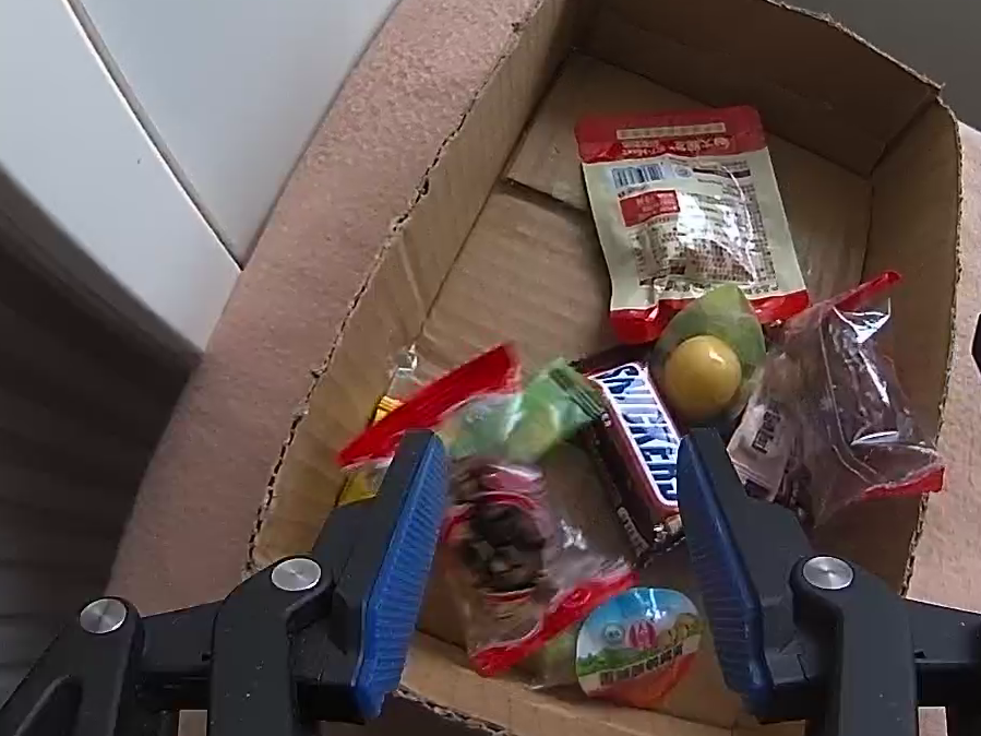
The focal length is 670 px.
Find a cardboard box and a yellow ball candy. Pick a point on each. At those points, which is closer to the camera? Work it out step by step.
Cardboard box: at (492, 253), depth ~ 24.1 cm
Yellow ball candy: at (704, 372), depth ~ 20.9 cm
Compare the depths: 20.9 < 24.1
Answer: yellow ball candy
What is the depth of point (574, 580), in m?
0.17
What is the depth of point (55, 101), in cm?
11.1
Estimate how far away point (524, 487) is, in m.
0.17
